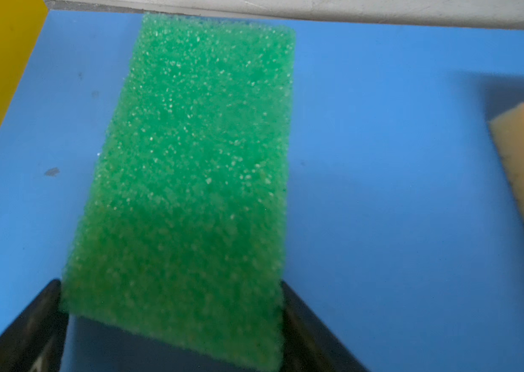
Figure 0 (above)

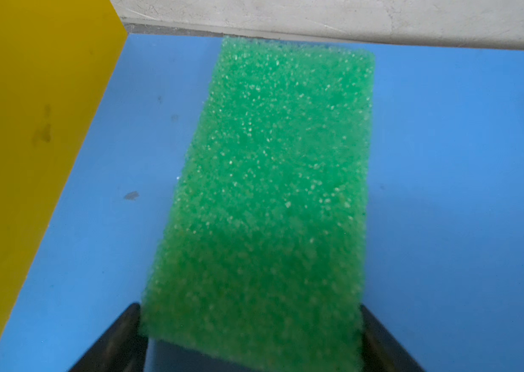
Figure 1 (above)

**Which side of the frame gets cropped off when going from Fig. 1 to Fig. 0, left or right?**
left

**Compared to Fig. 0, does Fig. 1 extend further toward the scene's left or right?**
left

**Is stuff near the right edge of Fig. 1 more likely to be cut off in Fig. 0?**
no

